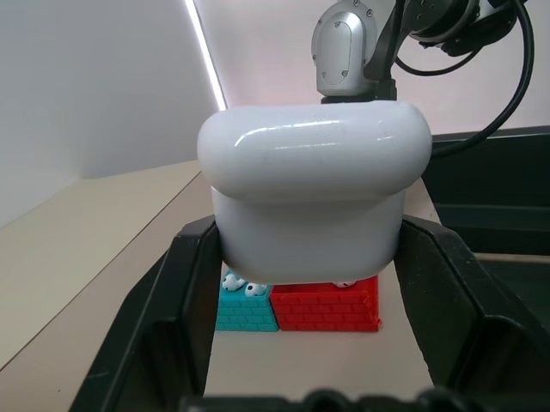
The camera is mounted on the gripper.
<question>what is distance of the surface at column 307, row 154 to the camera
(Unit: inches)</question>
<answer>2.7</answer>
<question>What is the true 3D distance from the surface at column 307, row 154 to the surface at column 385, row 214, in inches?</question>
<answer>1.1</answer>
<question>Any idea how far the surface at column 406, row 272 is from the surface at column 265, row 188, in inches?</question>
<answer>1.7</answer>
